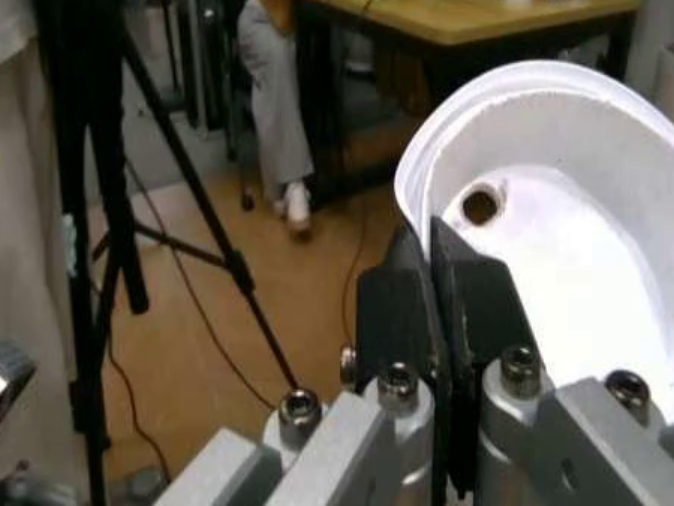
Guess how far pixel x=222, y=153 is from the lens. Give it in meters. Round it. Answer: Looks like 2.65 meters.
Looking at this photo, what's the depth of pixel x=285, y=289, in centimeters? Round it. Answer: The camera is 176 centimeters from pixel x=285, y=289.
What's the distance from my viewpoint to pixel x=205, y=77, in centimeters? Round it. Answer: Depth: 264 centimeters.
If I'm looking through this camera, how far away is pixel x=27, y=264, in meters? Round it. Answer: The depth is 0.63 meters.
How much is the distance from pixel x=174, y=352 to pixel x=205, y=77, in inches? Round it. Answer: I get 57 inches.
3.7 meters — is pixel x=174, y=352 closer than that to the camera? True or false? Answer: true
